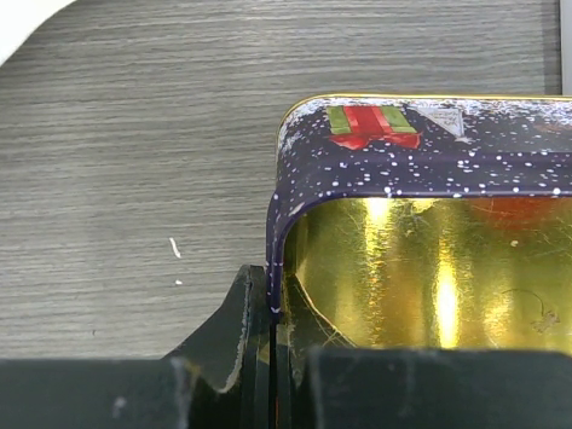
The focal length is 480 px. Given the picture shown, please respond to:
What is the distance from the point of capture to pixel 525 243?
0.169m

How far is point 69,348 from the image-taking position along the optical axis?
0.238 m

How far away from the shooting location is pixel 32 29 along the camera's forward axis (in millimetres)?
194

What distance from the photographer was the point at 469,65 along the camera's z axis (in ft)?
0.815

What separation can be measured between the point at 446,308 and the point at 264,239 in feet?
0.326

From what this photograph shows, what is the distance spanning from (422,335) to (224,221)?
11.2 centimetres

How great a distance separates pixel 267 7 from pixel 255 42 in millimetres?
19

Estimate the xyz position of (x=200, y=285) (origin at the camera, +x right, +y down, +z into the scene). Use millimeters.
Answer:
(-44, 36, 242)

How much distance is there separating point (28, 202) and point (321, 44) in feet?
0.550

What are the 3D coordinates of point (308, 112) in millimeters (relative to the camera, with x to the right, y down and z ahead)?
(6, -27, 128)

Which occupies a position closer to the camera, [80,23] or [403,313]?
[403,313]

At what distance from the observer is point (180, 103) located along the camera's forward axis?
0.784ft

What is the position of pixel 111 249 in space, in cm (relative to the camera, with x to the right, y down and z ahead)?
(-8.8, 1.8, 23.9)

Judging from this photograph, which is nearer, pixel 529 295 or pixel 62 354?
pixel 529 295

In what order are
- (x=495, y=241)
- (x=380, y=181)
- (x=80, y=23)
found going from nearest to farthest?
(x=380, y=181) → (x=495, y=241) → (x=80, y=23)

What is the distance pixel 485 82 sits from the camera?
0.818ft

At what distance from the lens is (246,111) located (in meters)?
0.241

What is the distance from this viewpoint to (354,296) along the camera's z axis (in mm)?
173

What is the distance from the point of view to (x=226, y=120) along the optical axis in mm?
241

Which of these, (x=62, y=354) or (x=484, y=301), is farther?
(x=62, y=354)

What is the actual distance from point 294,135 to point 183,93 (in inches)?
5.39

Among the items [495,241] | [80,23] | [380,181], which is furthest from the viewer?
[80,23]

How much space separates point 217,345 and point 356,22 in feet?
0.673
